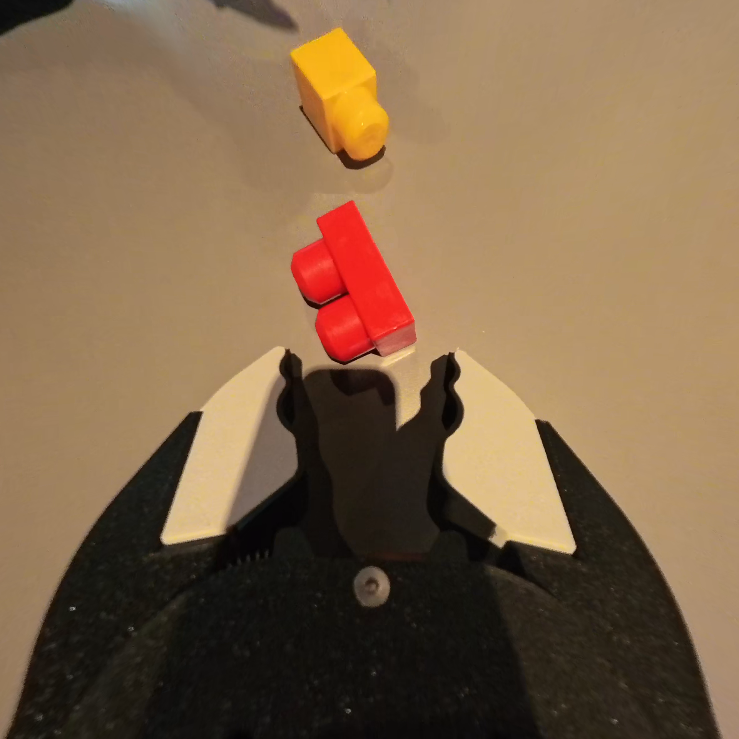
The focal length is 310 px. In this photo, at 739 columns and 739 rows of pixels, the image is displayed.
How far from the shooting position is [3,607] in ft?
0.446

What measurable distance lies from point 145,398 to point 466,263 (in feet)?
0.583

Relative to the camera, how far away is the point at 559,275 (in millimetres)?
158

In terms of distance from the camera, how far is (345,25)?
8.21 inches

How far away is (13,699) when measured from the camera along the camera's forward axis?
0.127m

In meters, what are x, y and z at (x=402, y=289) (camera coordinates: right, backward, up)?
(0.017, -0.161, 0.042)

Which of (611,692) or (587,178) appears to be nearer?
(611,692)

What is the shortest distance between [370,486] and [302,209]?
0.154 metres

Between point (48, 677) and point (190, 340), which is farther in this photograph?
point (190, 340)

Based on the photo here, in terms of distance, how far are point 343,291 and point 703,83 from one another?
0.245 m

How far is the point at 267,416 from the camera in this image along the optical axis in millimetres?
86

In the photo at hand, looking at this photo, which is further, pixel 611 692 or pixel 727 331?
pixel 727 331

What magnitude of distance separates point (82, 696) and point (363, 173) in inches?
8.36

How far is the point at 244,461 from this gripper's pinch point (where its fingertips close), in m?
0.082

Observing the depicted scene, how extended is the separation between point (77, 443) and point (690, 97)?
0.380 metres

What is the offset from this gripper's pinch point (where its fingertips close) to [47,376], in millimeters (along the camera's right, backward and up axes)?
(-167, -18, -14)

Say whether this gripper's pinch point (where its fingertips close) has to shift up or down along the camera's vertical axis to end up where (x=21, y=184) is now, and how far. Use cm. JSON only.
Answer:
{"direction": "up", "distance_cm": 10.5}

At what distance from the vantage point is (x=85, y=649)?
45 mm

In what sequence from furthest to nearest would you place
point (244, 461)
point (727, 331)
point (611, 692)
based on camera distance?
point (727, 331), point (244, 461), point (611, 692)

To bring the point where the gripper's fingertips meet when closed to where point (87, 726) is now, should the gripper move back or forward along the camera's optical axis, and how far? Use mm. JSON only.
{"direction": "back", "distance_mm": 107}

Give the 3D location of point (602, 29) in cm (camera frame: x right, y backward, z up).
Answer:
(14.6, -19.4, 21.3)

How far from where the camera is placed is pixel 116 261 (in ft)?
0.576

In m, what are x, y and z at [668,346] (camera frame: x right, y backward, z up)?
(0.141, -0.146, 0.011)

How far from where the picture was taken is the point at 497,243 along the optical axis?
16.4 cm

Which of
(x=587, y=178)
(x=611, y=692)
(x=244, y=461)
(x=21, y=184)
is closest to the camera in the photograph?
(x=611, y=692)

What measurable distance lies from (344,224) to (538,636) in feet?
0.458

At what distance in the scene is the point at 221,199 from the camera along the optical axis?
0.181 metres
